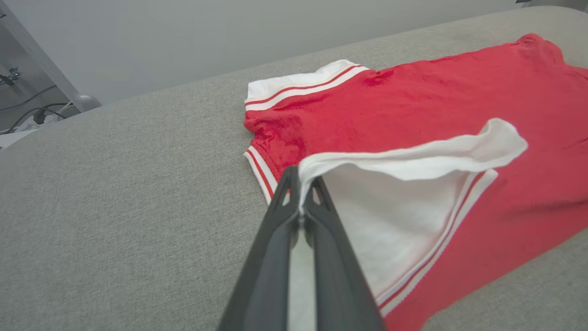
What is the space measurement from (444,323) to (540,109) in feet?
0.860

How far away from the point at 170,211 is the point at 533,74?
454 millimetres

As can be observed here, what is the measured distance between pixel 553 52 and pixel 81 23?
758 mm

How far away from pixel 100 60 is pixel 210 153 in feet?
1.420

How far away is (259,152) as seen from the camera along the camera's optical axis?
23.7cm

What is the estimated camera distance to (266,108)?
0.854 feet

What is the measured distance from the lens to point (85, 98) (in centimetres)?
53.2

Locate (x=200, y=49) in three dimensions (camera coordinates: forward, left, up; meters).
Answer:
(0.517, 0.200, 0.250)

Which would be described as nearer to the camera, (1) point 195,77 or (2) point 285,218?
(2) point 285,218

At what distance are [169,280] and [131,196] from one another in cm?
9.2

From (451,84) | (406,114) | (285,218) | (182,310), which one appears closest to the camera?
(285,218)

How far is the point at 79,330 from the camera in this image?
0.171 metres

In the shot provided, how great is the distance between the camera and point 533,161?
0.227m

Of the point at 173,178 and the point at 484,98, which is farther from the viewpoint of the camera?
the point at 484,98

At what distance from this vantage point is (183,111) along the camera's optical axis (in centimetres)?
29.7

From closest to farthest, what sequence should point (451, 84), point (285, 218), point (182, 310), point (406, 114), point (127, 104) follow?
point (285, 218), point (182, 310), point (406, 114), point (451, 84), point (127, 104)

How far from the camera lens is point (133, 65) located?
1.660 feet

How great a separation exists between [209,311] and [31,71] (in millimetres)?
1573

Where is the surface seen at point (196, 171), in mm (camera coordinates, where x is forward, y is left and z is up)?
(240, 94, -6)

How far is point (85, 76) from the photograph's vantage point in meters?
0.495

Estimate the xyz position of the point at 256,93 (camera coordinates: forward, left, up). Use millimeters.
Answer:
(269, 41, 79)

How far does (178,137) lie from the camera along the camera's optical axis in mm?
269

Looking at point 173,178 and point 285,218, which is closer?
point 285,218
